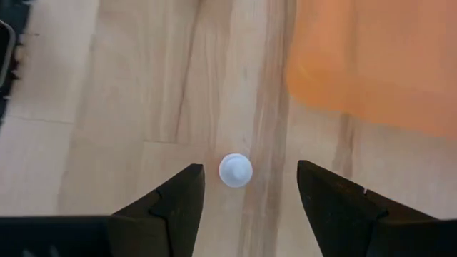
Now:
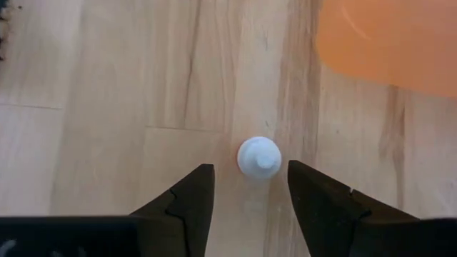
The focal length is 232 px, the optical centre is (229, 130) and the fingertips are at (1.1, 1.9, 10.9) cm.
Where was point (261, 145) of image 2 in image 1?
[237, 161]
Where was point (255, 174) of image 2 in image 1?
[233, 183]
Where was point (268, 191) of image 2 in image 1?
[243, 197]
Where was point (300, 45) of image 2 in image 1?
[274, 76]
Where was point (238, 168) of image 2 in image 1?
[219, 178]
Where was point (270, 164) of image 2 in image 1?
[245, 176]
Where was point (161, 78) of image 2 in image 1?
[158, 101]
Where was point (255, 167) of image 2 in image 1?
[233, 177]
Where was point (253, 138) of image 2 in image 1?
[232, 154]
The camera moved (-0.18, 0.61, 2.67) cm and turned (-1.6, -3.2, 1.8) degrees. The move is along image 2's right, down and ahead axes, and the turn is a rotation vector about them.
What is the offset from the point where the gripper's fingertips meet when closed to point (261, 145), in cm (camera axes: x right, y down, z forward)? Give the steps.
In image 1: (237, 161)
Lens distortion: small
With the camera's turn undone = (237, 161) rotated by (1.6, 3.2, -1.8) degrees = (251, 154)
Shift in x = 251 − 261 = -10 px
Pixels from centre = 251 − 229 = 22 px
Depth = (focal length × move right − pixels from centre × move ahead) / shift = (232 × (-0.18) − 22 × 2.67) / (-10) = (-41.76 − 58.74) / (-10) = -100.5 / (-10) = 10.1 cm
Right of the camera = (x − centre x) × depth / focal length = (261 − 229) × 10.1 / 232 = 1.4 cm
Down from the camera = (y − centre y) × depth / focal length = (145 − 130) × 10.1 / 232 = 0.7 cm
From the fingertips = (right, down, depth) − fingertips = (1.4, 0.7, 10.1) − (1.1, 1.9, 10.9) = (0.3, -1.2, -0.8) cm
If I closed now, would that point be between the fingertips? maybe
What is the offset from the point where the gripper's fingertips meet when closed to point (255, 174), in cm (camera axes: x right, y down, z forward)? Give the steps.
In image 1: (233, 183)
Lens distortion: small
With the camera's turn undone = (233, 183) rotated by (1.6, 3.2, -1.8) degrees = (247, 176)
Shift in x = 247 − 255 = -8 px, too small to triangulate
Depth by eye ≈ 11.2 cm
Right of the camera = (x − centre x) × depth / focal length = (255 − 229) × 11.2 / 232 = 1.3 cm
Down from the camera = (y − centre y) × depth / focal length = (174 − 130) × 11.2 / 232 = 2.1 cm
From the fingertips = (right, down, depth) − fingertips = (1.3, 2.1, 11.2) − (1.1, 1.9, 10.9) = (0.2, 0.2, 0.3) cm
If I closed now, would that point be between the fingertips? yes
